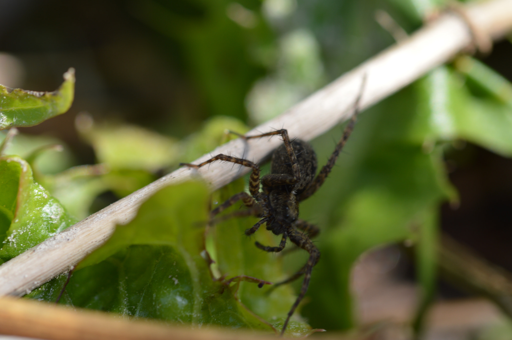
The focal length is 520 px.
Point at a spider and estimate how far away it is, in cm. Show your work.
Pixel: (284, 197)
Opposite edges: (280, 334), (286, 132)
Span in pixels = sqrt((286 - 280)^2 + (334 - 132)^2) = 202 px
Real span ≈ 1.5 cm
Depth = focal length * real span / span in pixels = 520 * 1.5 / 202 = 3.9 cm
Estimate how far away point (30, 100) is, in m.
0.029
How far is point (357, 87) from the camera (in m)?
0.037
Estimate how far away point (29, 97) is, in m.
0.029
